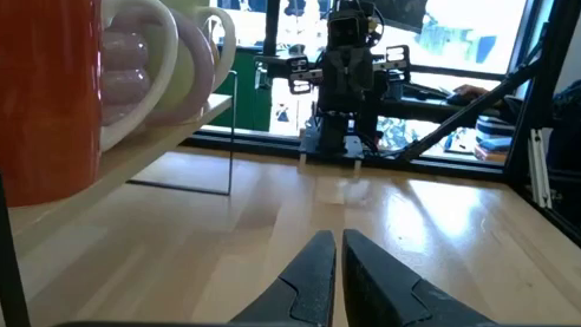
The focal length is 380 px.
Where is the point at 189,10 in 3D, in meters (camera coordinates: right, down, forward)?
(-0.084, -0.128, 0.326)

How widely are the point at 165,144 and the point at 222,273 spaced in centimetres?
16.1

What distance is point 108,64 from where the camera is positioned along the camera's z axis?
22.2cm

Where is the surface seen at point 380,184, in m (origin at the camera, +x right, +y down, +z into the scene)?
(0.163, 0.039, 0.686)

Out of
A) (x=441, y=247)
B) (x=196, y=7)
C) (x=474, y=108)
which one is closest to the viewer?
(x=196, y=7)

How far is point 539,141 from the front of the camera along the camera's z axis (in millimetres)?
699

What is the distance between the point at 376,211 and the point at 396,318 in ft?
1.731

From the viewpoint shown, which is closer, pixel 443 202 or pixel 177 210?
pixel 177 210

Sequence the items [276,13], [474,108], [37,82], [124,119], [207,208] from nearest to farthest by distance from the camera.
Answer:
[37,82], [124,119], [207,208], [474,108], [276,13]

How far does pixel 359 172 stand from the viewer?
29.13 inches

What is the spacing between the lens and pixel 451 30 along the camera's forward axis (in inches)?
133.71

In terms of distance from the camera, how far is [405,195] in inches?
25.46

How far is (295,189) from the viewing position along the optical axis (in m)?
0.633

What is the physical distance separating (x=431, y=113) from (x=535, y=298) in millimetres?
854

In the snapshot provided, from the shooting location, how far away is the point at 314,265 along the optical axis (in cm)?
8.0

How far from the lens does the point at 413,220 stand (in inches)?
21.97

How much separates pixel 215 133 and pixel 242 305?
0.542 metres

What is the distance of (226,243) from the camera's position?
45.5 cm

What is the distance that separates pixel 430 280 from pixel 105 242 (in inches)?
14.55

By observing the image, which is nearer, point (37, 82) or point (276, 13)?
point (37, 82)

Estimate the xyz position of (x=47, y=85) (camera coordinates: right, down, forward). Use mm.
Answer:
(-110, -35, 176)

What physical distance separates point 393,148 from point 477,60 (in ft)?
10.368

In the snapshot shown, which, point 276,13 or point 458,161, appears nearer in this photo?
point 458,161
